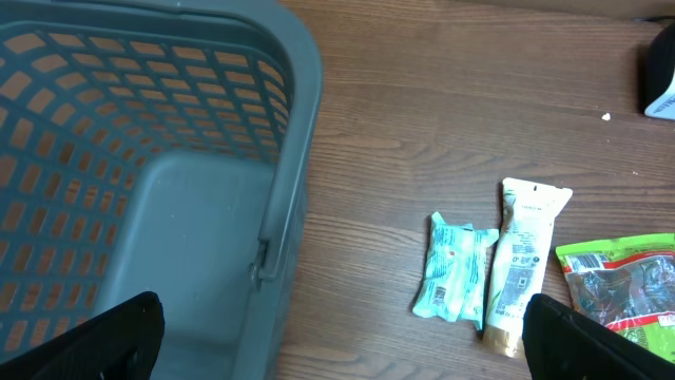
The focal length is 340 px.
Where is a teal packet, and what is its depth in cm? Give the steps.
Position in the image: (454, 285)
Edge pixels: (447, 320), (466, 224)
Size in the image = √((466 − 447)² + (320 − 224)²) = 98 px
True size ≈ 11.4 cm
Distance = focal length × true size / size in the image = 340 × 11.4 / 98 = 39.6 cm
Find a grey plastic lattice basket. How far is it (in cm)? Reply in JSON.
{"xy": [160, 91], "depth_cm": 32.1}
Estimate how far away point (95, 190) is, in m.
0.385
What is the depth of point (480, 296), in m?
0.399
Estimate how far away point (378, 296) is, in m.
0.433
